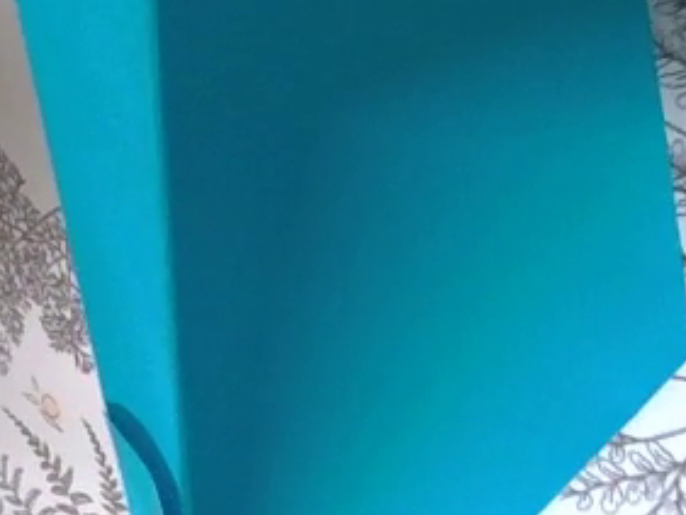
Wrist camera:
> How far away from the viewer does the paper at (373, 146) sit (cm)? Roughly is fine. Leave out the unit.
13
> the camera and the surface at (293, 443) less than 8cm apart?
no
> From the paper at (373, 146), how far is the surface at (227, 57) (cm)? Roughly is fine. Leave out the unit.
2
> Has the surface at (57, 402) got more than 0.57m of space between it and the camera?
no
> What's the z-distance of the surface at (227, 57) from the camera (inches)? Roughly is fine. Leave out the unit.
5
